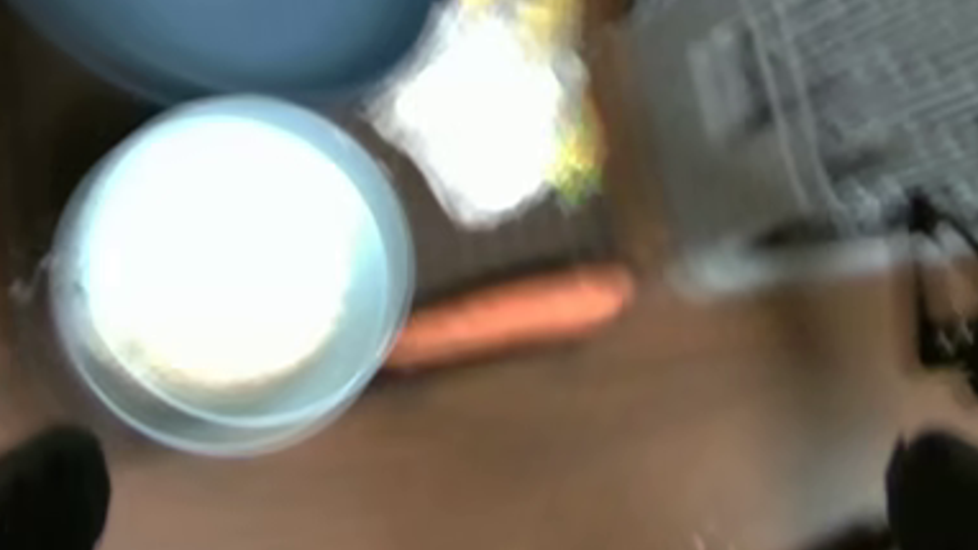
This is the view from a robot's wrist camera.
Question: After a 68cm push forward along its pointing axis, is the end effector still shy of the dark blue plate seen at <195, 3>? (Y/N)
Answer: N

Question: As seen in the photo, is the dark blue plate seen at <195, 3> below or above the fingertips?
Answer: above

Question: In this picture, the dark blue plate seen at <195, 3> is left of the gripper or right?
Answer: left

